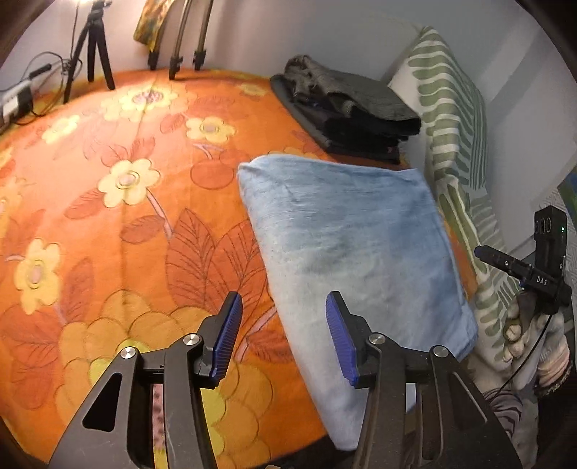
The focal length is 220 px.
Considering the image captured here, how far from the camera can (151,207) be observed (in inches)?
6.29

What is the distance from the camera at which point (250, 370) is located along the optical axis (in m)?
0.128

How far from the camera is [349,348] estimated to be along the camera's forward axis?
7.2 cm

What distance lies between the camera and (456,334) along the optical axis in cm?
16.4

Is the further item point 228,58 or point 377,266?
point 228,58

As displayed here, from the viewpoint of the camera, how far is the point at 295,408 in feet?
0.402

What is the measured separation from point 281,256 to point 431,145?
53.3cm

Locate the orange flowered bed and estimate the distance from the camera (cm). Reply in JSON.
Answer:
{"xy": [119, 201], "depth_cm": 14.8}

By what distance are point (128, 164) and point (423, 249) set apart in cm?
30.6

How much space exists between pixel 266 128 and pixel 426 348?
32.3 centimetres

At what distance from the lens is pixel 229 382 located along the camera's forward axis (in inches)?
4.68

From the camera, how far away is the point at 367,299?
0.156m

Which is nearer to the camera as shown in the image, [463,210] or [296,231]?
[296,231]

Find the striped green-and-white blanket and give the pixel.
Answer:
[458,119]

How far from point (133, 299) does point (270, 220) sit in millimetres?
114

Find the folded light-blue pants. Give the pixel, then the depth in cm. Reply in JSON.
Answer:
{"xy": [353, 245], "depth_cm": 16.8}

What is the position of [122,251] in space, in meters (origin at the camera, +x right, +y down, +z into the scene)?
(-0.122, 0.008, 0.132)

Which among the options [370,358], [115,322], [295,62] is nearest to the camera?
[370,358]

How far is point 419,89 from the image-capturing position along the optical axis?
0.400 metres

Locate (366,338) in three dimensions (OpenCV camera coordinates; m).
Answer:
(0.032, 0.038, 0.076)
